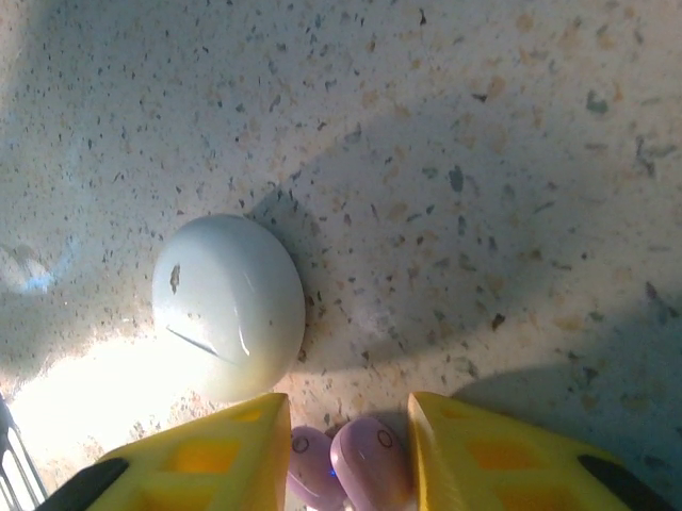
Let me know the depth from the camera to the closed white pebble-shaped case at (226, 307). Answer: 96 mm.
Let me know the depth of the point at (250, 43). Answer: 113 mm.
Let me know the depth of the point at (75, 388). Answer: 198 mm.
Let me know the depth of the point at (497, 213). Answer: 80 mm.
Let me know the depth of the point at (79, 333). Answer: 190 mm.
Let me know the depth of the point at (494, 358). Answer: 83 mm.
